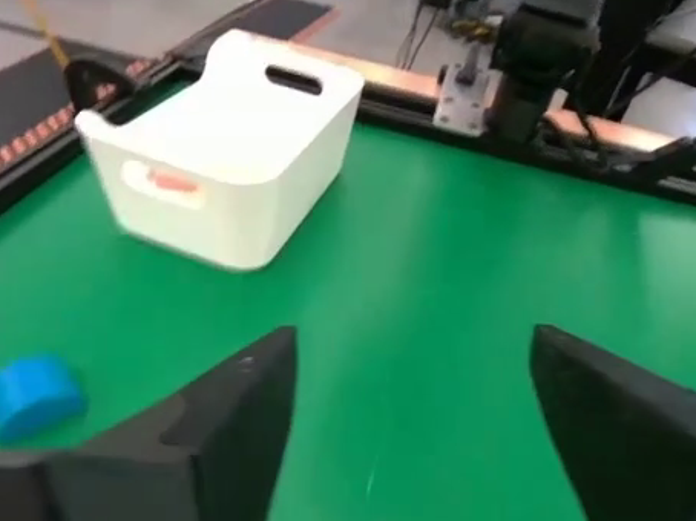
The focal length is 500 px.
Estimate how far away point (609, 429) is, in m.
0.077
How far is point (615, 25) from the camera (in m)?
0.748
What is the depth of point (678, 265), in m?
0.421
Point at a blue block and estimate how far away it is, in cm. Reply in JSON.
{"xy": [32, 394], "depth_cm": 23.4}
